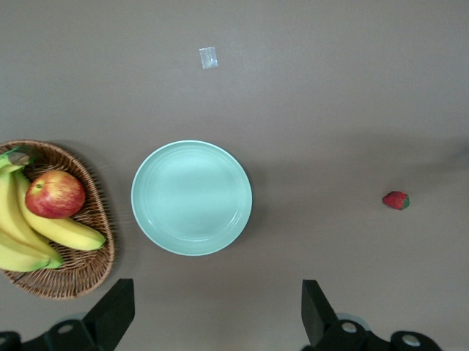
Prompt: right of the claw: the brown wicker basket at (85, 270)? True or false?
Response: false

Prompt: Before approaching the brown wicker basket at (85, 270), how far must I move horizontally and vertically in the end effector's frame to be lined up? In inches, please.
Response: left by 10.3, down by 5.2

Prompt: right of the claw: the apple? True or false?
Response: false

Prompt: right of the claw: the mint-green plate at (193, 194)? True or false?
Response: false

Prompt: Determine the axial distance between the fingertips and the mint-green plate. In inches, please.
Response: 12.6

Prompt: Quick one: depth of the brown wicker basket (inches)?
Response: 19.8

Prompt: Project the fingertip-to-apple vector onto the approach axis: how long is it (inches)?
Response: 9.6

